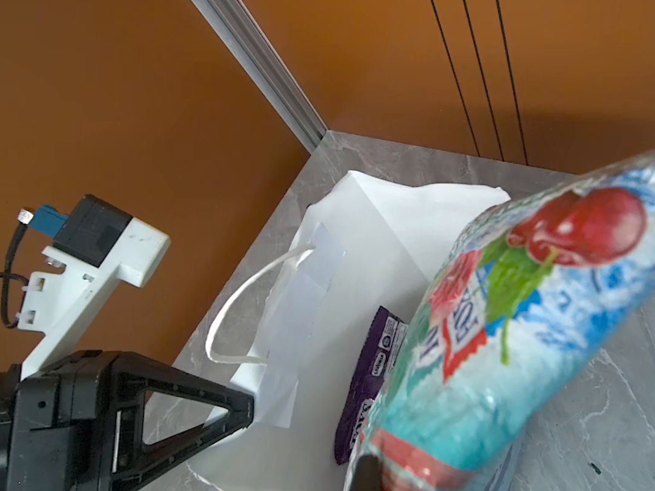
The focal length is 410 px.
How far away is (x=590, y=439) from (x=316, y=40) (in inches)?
22.43

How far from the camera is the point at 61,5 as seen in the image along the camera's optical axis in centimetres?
52.8

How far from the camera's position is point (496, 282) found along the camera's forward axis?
7.3cm

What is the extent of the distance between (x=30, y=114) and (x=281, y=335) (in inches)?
17.44

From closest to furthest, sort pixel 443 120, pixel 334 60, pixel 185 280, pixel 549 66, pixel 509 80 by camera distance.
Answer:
1. pixel 549 66
2. pixel 509 80
3. pixel 443 120
4. pixel 334 60
5. pixel 185 280

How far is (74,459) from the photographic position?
0.672 ft

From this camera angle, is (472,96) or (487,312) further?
(472,96)

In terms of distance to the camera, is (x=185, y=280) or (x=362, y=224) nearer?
(x=362, y=224)

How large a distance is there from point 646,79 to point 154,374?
44.8cm

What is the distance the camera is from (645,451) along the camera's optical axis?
32.5cm

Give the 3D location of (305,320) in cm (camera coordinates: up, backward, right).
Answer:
(-5.0, -30.3, -1.3)

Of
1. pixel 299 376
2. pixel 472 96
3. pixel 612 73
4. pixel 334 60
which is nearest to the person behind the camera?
pixel 299 376

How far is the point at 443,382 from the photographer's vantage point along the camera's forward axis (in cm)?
7.1

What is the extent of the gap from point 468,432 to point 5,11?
622 millimetres

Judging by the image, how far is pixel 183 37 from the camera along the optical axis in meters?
0.620

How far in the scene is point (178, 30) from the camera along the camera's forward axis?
2.012 feet

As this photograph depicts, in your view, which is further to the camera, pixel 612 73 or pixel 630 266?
pixel 612 73

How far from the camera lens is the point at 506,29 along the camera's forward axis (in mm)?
386

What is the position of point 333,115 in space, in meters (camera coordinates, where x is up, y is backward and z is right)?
(0.218, -0.746, 0.017)

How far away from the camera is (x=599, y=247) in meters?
0.064

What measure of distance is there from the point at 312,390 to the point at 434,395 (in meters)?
0.262

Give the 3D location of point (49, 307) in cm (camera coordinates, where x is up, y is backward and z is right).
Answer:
(-3.1, -24.4, -14.3)

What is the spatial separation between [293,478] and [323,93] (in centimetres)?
56.1
